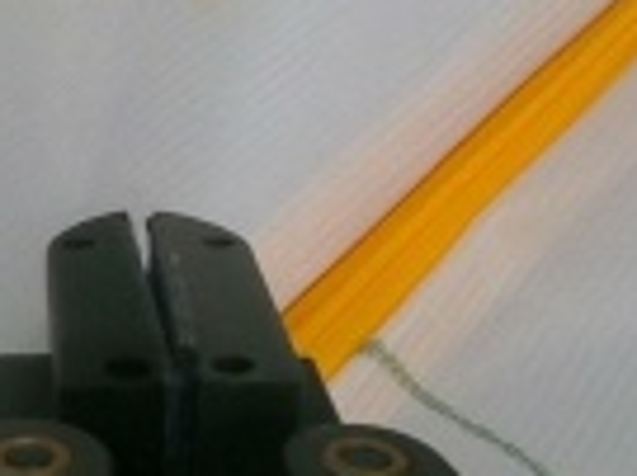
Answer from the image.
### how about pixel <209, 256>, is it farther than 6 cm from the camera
Yes

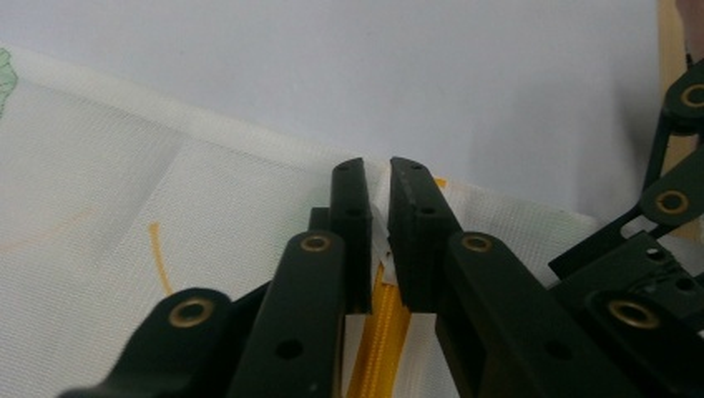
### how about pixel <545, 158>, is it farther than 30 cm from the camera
No

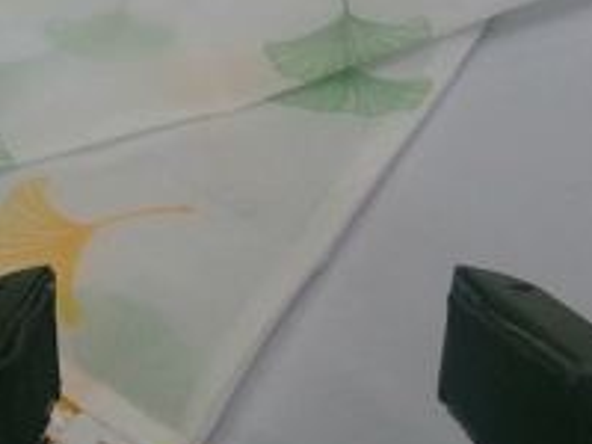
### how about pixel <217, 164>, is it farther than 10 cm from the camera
Yes

